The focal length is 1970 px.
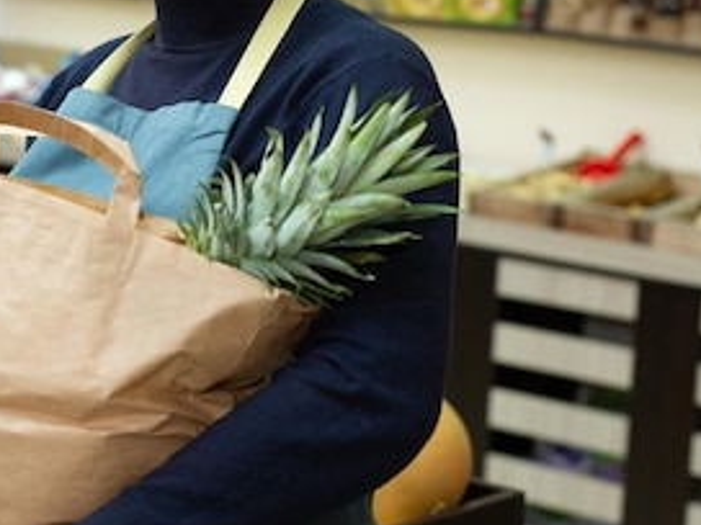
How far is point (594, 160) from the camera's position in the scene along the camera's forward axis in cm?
464

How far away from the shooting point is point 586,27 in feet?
14.9

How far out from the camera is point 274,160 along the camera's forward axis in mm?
1431

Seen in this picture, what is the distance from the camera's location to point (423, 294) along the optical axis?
150cm

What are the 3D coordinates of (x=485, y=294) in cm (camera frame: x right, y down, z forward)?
(29, 7, 434)

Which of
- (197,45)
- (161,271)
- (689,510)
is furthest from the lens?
(689,510)

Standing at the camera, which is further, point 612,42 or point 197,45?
point 612,42

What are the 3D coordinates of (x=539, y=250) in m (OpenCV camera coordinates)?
(0.40, -0.03, 4.25)

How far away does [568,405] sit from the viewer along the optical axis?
427 centimetres

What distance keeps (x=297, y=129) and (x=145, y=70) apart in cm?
21

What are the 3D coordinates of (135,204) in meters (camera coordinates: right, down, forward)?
(-0.15, -0.04, 1.37)

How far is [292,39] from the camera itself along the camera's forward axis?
160 centimetres

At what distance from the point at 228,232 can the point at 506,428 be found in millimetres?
2998

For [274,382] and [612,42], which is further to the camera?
[612,42]

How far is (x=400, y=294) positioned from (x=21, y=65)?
4.38 m

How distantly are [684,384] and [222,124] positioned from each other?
2.69 metres

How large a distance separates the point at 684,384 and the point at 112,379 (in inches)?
113

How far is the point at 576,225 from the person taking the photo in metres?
4.27

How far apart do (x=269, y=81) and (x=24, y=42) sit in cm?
432

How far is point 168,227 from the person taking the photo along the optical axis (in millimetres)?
1416

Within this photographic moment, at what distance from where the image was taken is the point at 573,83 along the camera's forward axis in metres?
4.78

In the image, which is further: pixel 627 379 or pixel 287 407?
pixel 627 379

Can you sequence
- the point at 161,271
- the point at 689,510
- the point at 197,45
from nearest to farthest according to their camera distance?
the point at 161,271
the point at 197,45
the point at 689,510
